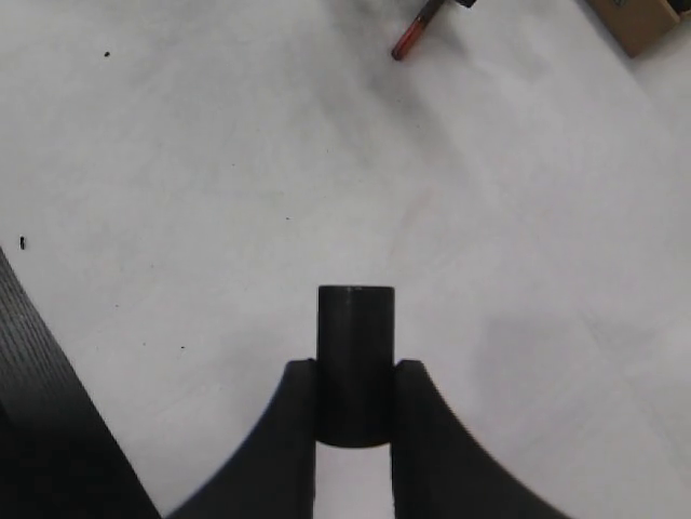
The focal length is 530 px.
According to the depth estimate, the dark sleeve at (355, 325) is eleven centimetres from the camera.
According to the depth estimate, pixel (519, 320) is thirty-seven centimetres from the camera.
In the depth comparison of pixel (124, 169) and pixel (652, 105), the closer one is pixel (124, 169).
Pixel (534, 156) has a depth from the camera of thirty-nine centimetres.
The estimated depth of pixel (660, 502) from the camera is thirty-seven centimetres.
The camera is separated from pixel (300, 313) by thirty-five centimetres.
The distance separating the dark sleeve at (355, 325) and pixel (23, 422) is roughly thirty centimetres.
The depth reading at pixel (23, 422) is thirty-two centimetres.
